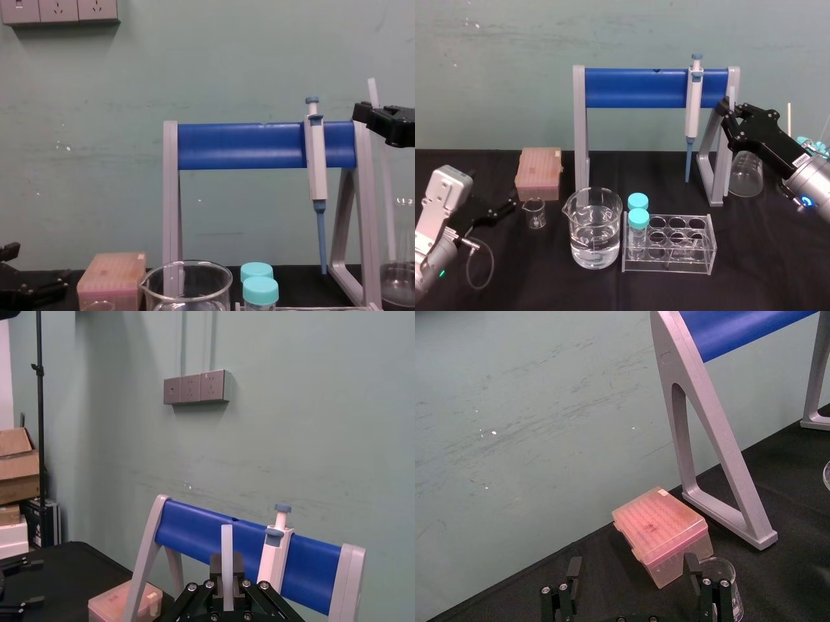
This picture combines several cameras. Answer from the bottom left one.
Of the spot at 380,466 and the spot at 221,511, the lower depth value goes to the spot at 380,466.
For the spot at 137,550 versus the spot at 334,562, closer to the camera is the spot at 334,562.
The straight-line distance between the spot at 177,417 and the spot at 380,466 is 0.640 meters.
Looking through the camera, the spot at 325,326 is about 0.592 meters away.
Of the spot at 177,417 and the spot at 327,557, nearest the camera position is the spot at 327,557.
The spot at 327,557 and the spot at 325,326 sit about 0.560 meters from each other.
The straight-line distance between the spot at 221,511 and the spot at 334,562 is 0.572 meters.
